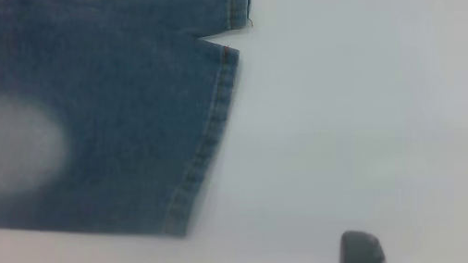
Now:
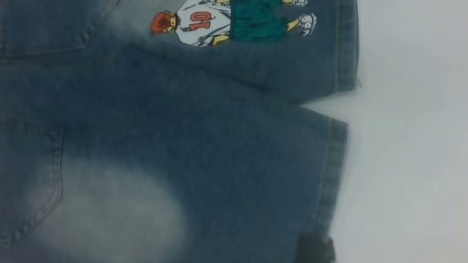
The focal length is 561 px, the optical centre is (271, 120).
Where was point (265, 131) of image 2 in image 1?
[158, 62]
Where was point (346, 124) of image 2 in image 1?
[237, 50]
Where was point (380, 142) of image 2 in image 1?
[270, 69]
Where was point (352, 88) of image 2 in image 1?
[244, 25]
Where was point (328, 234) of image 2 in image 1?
[219, 148]
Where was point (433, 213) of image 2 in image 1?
[320, 124]
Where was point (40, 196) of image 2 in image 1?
out of view
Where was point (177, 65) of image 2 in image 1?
[69, 8]
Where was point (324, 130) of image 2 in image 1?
[216, 58]
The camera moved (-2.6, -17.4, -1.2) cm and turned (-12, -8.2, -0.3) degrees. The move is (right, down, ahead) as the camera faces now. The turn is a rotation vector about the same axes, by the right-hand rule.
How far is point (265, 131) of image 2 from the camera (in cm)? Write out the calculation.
Match in image 1: (158, 62)
Lens distortion: small
With the camera's turn undone = (158, 62) rotated by (12, 8.2, 0.3) degrees = (237, -60)
Shift in y = -60 − 131 = -191 px
Pixels from centre = -60 − 120 = -180 px
Depth = (focal length × move down − pixels from centre × move ahead) ÷ shift = (561 × (-17.4) − (-180) × (-1.2)) ÷ (-191) = (-9761.4 − 216) ÷ (-191) = -9977.4 ÷ (-191) = 52.2 cm
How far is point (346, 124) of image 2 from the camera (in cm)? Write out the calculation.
Match in image 1: (237, 50)
Lens distortion: small
With the camera's turn undone = (237, 50) rotated by (12, 8.2, 0.3) degrees = (319, -75)
Shift in y = -75 − 124 = -199 px
Pixels from centre = -75 − 120 = -195 px
Depth = (focal length × move down − pixels from centre × move ahead) ÷ shift = (561 × (-17.4) − (-195) × (-1.2)) ÷ (-199) = (-9761.4 − 234) ÷ (-199) = -9995.4 ÷ (-199) = 50.2 cm
